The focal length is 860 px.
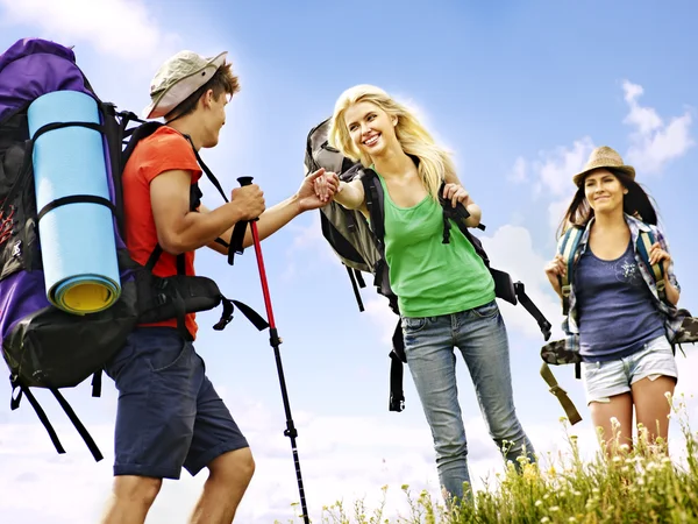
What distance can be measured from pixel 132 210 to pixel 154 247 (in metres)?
0.27

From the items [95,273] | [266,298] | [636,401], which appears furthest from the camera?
[636,401]

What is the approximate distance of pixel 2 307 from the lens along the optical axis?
5.35 meters

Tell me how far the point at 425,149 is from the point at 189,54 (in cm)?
223

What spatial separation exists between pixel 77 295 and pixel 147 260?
473 mm

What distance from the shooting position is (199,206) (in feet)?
19.1

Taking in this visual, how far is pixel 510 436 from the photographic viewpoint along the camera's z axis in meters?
6.84

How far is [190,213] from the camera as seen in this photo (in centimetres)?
519

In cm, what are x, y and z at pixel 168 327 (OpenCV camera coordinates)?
(-111, 40, 528)

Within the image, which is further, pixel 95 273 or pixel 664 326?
pixel 664 326

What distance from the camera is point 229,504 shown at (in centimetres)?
553

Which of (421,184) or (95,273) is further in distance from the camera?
(421,184)

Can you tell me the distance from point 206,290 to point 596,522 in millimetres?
2667

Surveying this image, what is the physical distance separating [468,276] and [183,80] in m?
2.62

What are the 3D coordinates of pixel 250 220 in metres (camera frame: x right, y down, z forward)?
(-0.67, -0.28, 5.87)

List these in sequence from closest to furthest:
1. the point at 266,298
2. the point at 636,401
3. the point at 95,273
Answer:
the point at 95,273
the point at 266,298
the point at 636,401

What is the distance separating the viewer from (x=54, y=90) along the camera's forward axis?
236 inches

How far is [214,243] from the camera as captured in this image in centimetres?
627

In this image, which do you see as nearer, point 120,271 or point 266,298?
point 120,271

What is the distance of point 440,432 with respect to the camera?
6.68 m

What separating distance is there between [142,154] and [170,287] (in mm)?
852

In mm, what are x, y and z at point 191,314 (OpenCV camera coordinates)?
(-1007, 338, 5480)

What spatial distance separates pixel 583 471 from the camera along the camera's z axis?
5.36 meters
